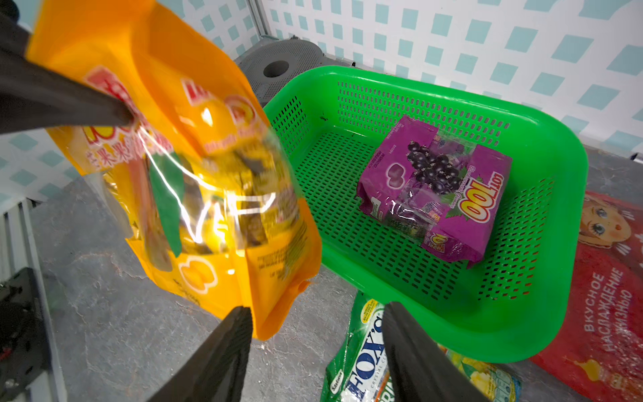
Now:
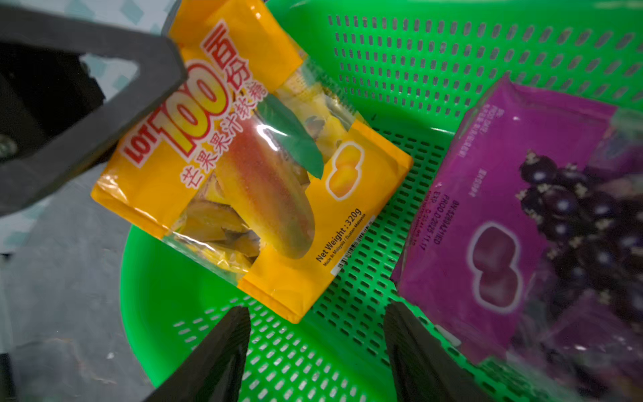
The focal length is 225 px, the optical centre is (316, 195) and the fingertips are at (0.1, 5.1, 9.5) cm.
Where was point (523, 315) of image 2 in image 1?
[403, 190]
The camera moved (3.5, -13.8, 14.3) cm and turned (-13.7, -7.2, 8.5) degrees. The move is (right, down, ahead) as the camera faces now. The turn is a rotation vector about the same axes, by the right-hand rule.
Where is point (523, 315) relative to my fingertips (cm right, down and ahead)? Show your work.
In image 1: (403, 190)
Lens distortion: small
With the camera's turn undone = (403, 190) rotated by (13.7, 7.2, -8.5) degrees = (436, 116)
Disparity in y = 116 − 315 = -199 px
Pixels from centre = 116 − 195 = -79 px
Depth = (focal length × move down − pixels from centre × move ahead) / disparity = (225 × (-13.8) − (-79) × 14.3) / (-199) = (-3105 − (-1129.7)) / (-199) = -1975.3 / (-199) = 9.9 cm
Right of the camera ≈ 9.1 cm
Down from the camera ≈ 4.9 cm
From the fingertips = (right, down, depth) − fingertips = (9.1, 4.9, 9.9) − (0.1, 5.1, 9.5) = (9.0, -0.2, 0.4) cm
Is that point where the fingertips would close? no
